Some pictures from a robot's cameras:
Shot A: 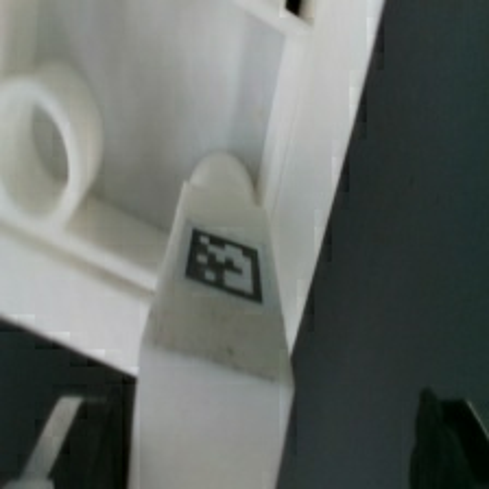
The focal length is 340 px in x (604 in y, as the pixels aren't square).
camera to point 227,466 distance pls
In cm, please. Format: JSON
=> {"estimate_cm": 7.4}
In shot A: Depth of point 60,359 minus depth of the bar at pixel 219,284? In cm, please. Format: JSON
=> {"estimate_cm": 8.5}
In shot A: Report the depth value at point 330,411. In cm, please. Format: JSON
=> {"estimate_cm": 18.7}
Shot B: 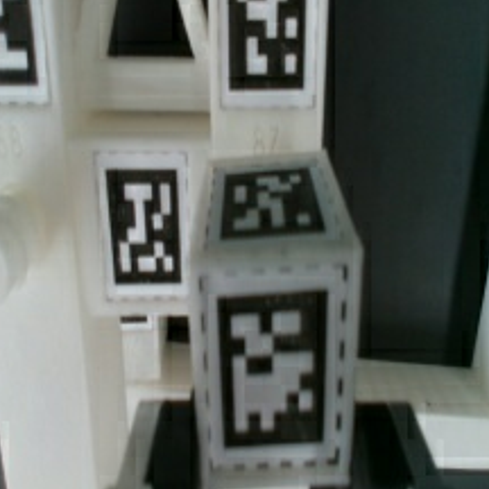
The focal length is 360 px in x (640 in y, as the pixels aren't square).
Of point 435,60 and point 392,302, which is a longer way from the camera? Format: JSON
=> {"estimate": "point 392,302"}
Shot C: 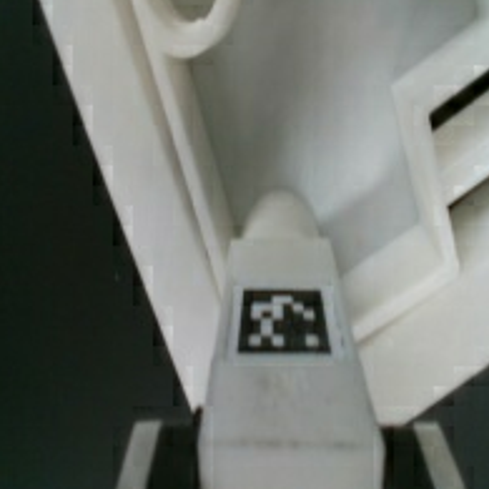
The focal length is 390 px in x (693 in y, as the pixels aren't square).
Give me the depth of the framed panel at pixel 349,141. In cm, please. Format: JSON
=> {"estimate_cm": 14.7}
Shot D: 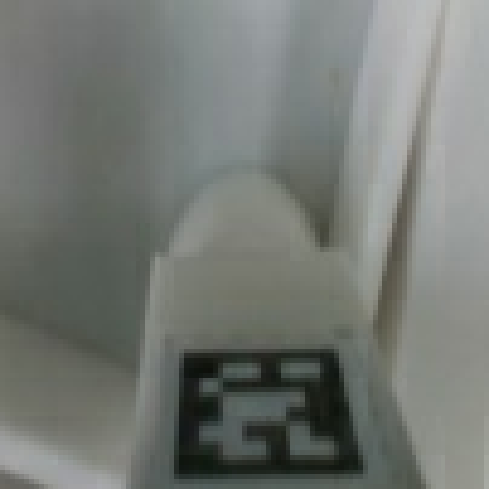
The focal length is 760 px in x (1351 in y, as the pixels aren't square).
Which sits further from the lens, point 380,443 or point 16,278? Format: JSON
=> {"estimate": "point 16,278"}
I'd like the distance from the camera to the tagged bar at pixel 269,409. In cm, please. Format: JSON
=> {"estimate_cm": 8.3}
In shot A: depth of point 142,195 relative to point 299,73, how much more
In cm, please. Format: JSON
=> {"estimate_cm": 3.5}
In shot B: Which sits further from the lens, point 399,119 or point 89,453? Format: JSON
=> {"estimate": "point 399,119"}
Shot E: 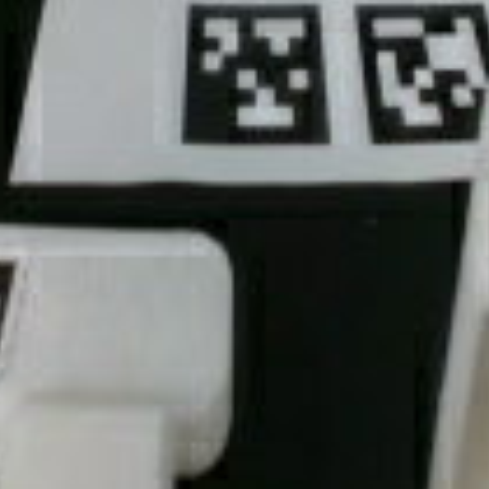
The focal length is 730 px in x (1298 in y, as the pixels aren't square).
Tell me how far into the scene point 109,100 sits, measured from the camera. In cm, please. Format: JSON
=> {"estimate_cm": 24.9}
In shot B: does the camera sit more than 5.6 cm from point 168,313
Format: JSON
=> {"estimate": true}
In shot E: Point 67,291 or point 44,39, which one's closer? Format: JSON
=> {"estimate": "point 67,291"}
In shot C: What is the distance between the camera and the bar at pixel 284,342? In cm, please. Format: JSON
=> {"estimate_cm": 8.1}
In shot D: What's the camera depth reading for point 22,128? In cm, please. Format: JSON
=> {"estimate_cm": 14.3}
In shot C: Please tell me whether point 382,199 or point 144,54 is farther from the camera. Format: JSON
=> {"estimate": "point 382,199"}
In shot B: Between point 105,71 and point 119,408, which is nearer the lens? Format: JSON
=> {"estimate": "point 105,71"}
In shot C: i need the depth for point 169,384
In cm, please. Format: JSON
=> {"estimate_cm": 17.5}
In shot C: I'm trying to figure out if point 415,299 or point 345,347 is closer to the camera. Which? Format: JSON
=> {"estimate": "point 345,347"}
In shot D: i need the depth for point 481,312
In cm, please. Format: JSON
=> {"estimate_cm": 12.2}
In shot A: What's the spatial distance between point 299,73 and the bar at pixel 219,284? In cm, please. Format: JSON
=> {"estimate_cm": 5.7}
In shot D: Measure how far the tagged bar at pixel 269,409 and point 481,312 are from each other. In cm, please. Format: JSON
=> {"estimate_cm": 5.2}
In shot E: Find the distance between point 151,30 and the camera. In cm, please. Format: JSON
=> {"estimate_cm": 26.7}
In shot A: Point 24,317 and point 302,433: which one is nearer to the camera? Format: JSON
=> {"estimate": "point 24,317"}
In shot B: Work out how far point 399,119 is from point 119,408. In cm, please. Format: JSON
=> {"estimate_cm": 16.2}
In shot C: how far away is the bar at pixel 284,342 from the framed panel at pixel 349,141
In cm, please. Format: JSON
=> {"estimate_cm": 8.0}
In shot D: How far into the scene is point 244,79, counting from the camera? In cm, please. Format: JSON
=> {"estimate_cm": 14.3}
